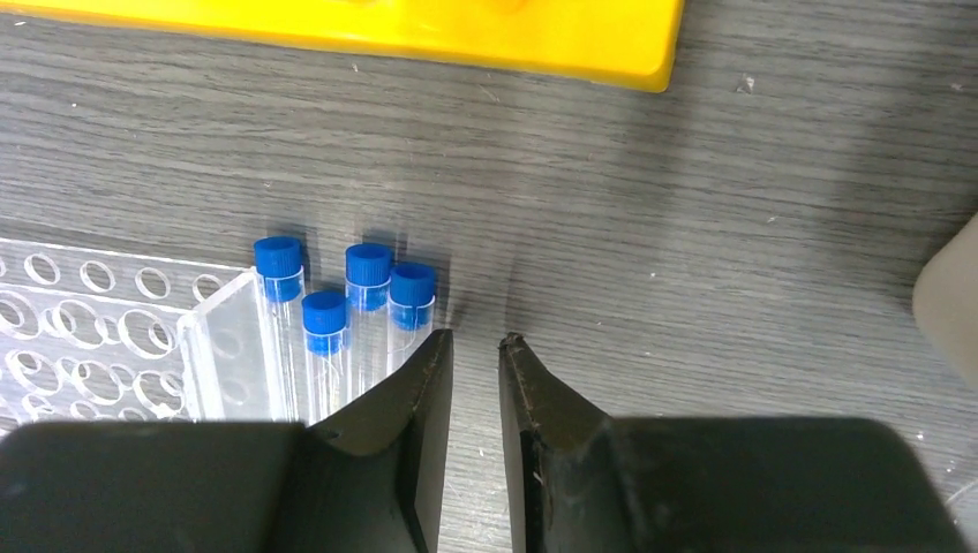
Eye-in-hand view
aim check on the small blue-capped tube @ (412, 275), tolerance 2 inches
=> yep
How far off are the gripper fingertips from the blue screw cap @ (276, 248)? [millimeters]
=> The fingertips are 63 millimeters from the blue screw cap @ (276, 248).
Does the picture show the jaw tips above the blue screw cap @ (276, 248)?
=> Nope.
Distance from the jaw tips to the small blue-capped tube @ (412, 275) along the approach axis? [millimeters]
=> Roughly 8 millimeters.
